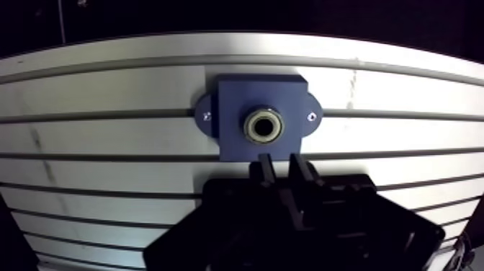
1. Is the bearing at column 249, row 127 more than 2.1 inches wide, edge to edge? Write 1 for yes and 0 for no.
0
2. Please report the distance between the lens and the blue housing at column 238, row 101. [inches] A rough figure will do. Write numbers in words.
Nine inches.
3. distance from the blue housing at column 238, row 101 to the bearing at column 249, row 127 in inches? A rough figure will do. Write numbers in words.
One inch.
